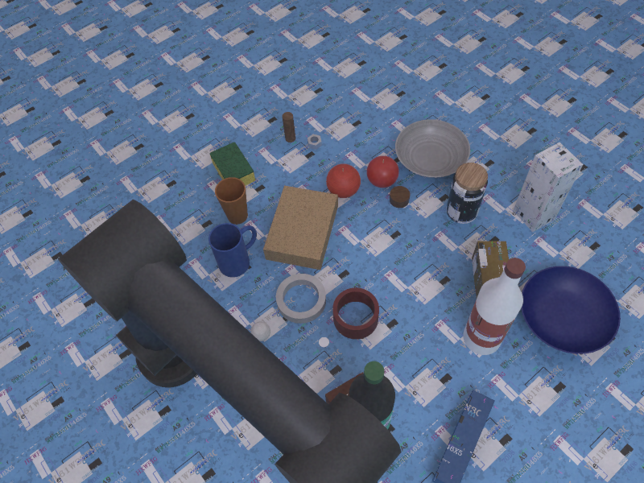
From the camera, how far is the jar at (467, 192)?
Close to 1.28 m.

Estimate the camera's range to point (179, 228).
Depth: 1.41 m.

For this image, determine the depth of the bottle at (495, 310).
Approximately 1.06 m.

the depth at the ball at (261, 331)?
1.23 m or so.

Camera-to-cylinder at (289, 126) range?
I'd estimate 1.48 m.

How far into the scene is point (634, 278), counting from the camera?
Approximately 1.30 m.

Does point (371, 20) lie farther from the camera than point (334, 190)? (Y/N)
Y

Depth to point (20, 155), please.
Somewhere near 1.55 m.

